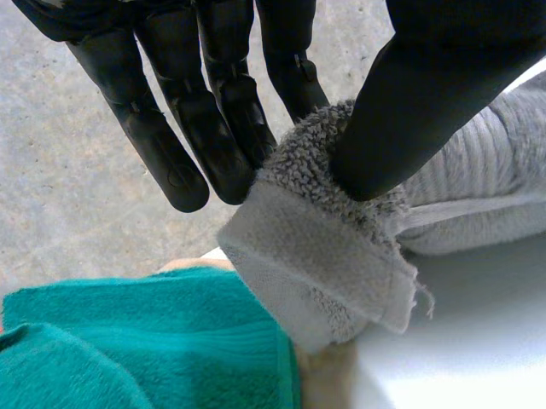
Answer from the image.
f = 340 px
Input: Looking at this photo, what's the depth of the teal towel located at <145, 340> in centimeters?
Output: About 20.8 centimetres
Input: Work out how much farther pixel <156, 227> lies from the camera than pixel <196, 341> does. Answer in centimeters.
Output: About 29.9 centimetres
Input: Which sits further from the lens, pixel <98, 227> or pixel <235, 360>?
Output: Pixel <98, 227>
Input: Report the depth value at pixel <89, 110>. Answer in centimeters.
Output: About 45.8 centimetres
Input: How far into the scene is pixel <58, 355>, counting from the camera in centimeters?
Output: About 15.9 centimetres
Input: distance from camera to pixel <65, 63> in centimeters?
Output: About 43.9 centimetres
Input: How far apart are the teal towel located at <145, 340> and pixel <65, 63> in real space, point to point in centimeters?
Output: About 40.9 centimetres
